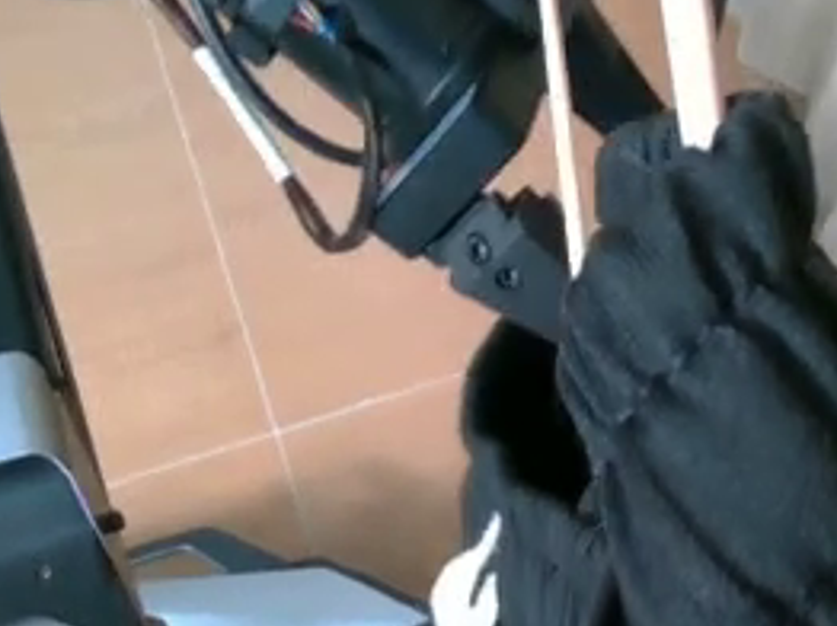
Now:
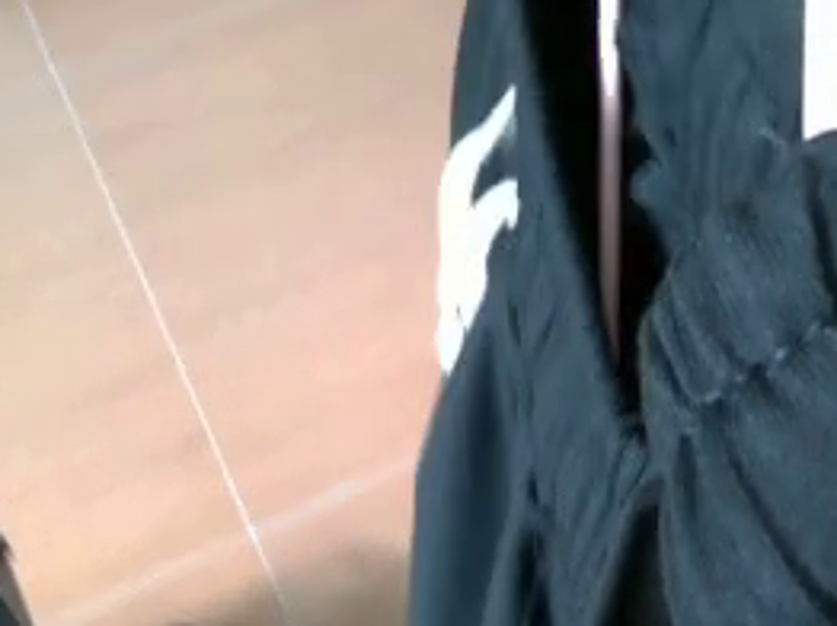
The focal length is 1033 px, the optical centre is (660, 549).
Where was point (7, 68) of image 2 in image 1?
out of view
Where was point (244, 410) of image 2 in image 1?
[279, 307]
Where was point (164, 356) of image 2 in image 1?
[206, 242]
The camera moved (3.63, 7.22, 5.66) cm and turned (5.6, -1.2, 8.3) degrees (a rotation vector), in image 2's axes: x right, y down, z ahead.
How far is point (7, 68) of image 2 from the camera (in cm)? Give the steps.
Same point in image 1: out of view, so can't triangulate
Depth by eye ≈ 151.2 cm
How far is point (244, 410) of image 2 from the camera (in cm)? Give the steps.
Same point in image 1: (279, 307)
Lens distortion: small
Without the rotation = (279, 307) rotated by (-5.6, 1.2, -8.3) degrees = (286, 467)
Parallax in y = 467 - 410 = 57 px
Pixels from centre = 467 - 549 = -82 px
Depth = (focal length × move down - pixels from centre × move ahead) / parallax = (1033 × 7.22 - (-82) × 5.66) / 57 = (7458.26 - (-464.12)) / 57 = 7922.38 / 57 = 139.0 cm
